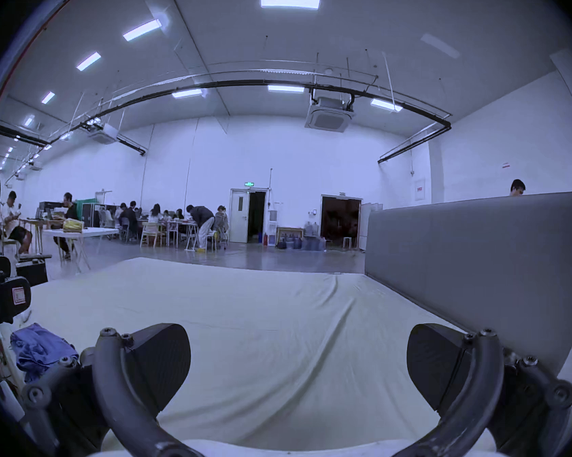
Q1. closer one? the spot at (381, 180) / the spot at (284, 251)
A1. spot at (284, 251)

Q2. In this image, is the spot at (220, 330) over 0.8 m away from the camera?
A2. No.

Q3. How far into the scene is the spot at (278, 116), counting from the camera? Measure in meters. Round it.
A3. 7.2

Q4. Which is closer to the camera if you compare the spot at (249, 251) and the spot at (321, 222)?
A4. spot at (249, 251)

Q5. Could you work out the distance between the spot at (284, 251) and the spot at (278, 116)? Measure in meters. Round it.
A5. 5.5

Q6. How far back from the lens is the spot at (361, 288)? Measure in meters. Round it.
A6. 1.1

